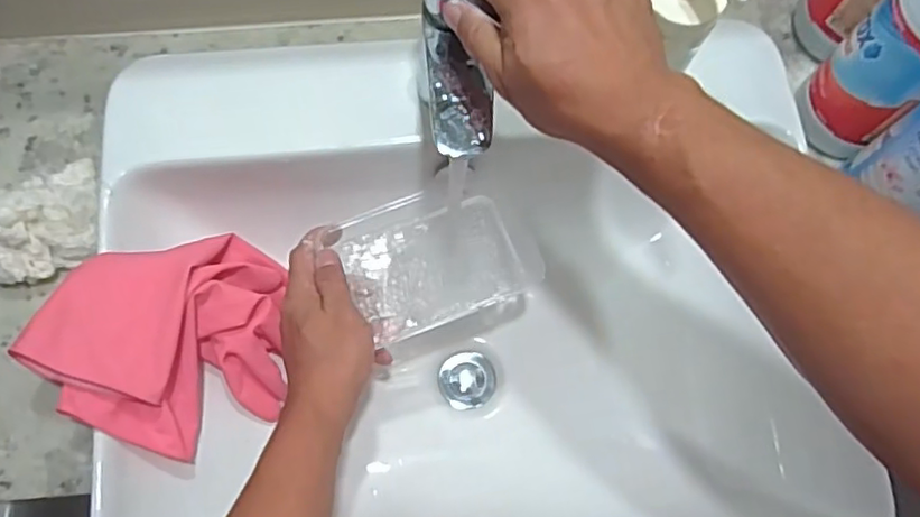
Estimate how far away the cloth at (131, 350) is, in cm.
54.7
